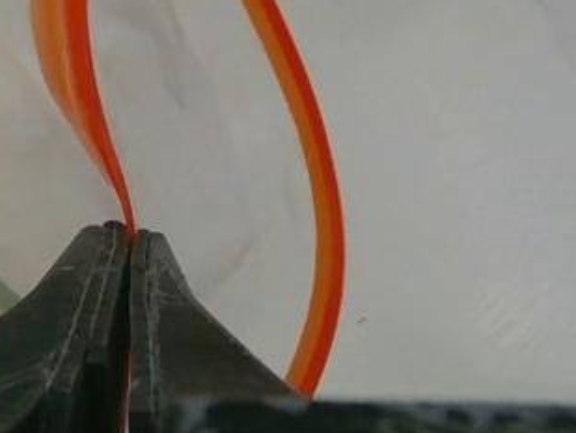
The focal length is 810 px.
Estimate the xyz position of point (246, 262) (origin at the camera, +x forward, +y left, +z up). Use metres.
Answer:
(0.375, 0.020, -0.020)

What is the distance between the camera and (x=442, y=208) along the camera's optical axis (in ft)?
1.424

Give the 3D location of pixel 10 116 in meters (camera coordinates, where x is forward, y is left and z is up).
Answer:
(0.275, 0.099, 0.035)

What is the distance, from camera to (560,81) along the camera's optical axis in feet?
1.607

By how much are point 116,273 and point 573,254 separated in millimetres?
370

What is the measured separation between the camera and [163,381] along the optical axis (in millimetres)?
81

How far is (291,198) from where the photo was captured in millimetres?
397

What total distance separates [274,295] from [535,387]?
135 millimetres

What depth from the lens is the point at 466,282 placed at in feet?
1.387

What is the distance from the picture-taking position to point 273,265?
382mm

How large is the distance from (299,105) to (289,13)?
0.199ft

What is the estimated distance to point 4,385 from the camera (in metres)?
0.077

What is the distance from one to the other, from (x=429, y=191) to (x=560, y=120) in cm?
9.9

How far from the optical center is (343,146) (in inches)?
16.82

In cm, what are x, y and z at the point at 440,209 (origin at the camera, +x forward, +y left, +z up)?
(43.3, -7.6, 0.4)

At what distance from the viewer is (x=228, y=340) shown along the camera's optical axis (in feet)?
0.312

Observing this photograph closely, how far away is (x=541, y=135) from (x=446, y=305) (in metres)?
0.122
